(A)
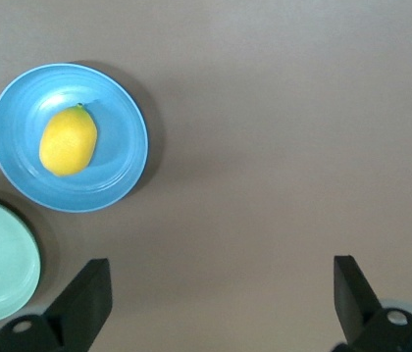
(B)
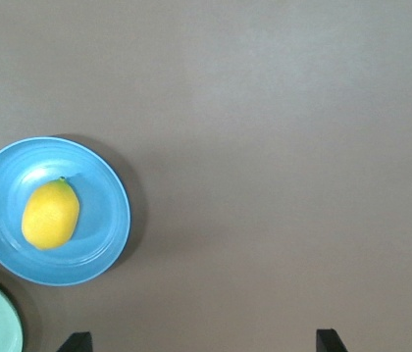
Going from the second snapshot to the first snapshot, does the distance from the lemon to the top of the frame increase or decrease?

decrease

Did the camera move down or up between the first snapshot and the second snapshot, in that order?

up

